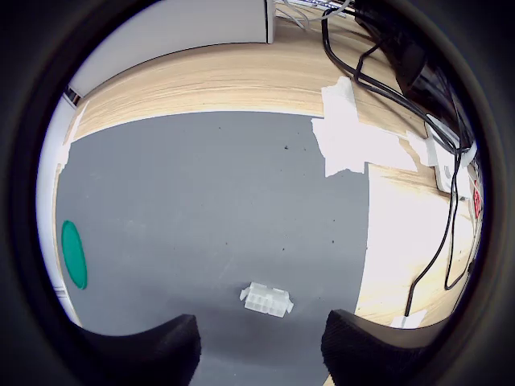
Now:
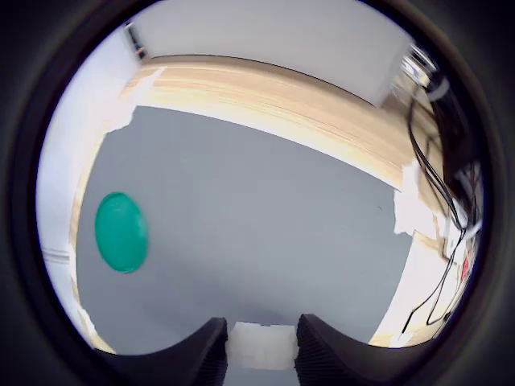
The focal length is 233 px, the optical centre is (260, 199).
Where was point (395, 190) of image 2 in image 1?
[313, 118]
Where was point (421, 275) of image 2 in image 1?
[409, 228]
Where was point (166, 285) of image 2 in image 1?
[106, 290]
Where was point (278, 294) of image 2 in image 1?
[183, 288]
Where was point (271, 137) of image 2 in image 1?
[147, 121]
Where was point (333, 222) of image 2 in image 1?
[221, 185]
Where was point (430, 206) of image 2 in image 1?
[388, 128]
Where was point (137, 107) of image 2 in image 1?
[71, 144]
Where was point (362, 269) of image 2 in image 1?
[287, 239]
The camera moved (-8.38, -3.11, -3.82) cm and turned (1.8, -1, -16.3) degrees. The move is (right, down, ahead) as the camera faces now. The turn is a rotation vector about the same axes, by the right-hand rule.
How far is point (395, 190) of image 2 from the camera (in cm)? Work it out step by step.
In image 1: (313, 118)
Lens distortion: too large to triangulate
Depth by eye ≈ 19.4 cm
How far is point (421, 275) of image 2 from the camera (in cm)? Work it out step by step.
In image 1: (409, 228)
Lens distortion: too large to triangulate
Depth by eye ≈ 17.5 cm
